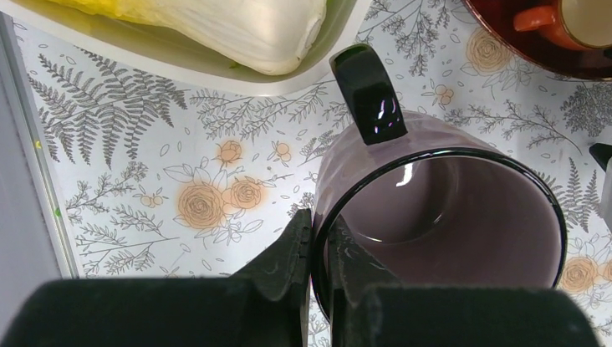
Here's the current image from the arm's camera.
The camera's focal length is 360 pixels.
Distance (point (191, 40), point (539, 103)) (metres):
0.29
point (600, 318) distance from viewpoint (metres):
0.35
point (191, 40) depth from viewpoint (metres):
0.25
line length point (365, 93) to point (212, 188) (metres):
0.23
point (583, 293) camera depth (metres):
0.34
